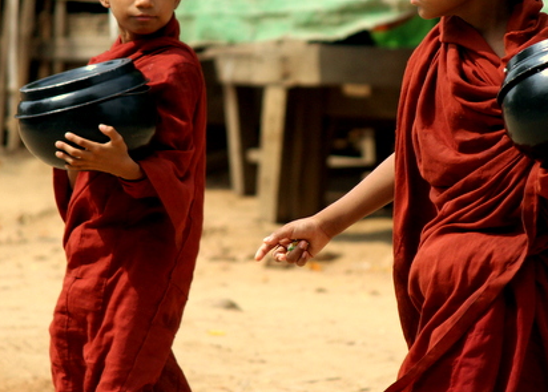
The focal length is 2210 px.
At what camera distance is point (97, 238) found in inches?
238

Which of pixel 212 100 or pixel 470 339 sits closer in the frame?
pixel 470 339

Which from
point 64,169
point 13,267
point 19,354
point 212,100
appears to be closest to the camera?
point 64,169

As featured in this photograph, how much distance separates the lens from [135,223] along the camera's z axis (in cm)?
606

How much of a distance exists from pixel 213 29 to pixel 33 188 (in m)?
3.18

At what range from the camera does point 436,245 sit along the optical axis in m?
5.04

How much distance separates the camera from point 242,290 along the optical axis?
1243 centimetres

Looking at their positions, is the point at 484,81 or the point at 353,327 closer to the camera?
the point at 484,81

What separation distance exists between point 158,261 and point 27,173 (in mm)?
12759

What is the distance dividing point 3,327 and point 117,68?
15.5ft

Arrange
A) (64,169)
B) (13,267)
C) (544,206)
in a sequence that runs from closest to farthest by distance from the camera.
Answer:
(544,206), (64,169), (13,267)

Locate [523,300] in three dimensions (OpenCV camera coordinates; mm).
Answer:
(544, 229, 4830)

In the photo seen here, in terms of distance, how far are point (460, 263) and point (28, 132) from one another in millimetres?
1325

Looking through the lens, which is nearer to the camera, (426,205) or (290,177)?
(426,205)

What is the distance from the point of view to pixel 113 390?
5.85 metres

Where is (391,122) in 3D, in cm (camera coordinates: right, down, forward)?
(93, -58, 1741)

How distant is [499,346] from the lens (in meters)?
4.84

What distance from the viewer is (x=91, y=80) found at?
555 centimetres

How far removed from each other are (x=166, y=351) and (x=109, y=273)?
277 millimetres

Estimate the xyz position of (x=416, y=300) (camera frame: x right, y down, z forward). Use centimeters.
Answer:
(34, 25, 526)

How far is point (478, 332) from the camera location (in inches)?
190

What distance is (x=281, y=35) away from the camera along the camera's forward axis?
14.3m

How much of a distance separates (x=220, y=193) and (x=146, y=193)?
1231cm
